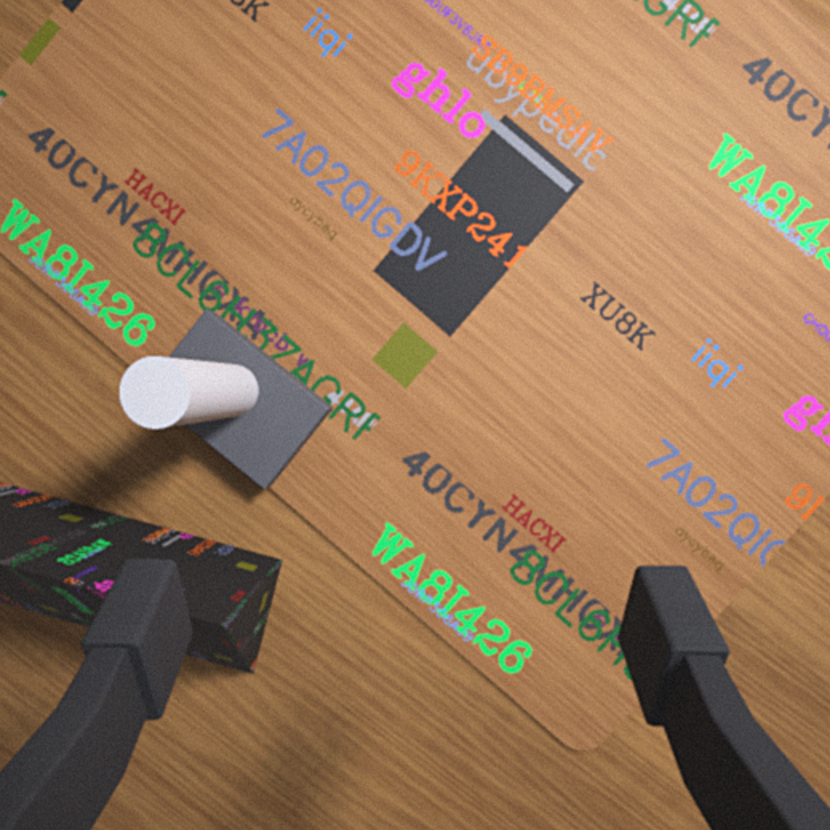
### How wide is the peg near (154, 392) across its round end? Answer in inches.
0.8

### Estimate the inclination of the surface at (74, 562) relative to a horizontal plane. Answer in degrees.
90

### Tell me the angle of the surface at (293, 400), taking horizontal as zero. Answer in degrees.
0

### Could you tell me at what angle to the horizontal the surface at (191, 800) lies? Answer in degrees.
0

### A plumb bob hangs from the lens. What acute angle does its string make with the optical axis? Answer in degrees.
3

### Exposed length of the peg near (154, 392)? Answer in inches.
2.6

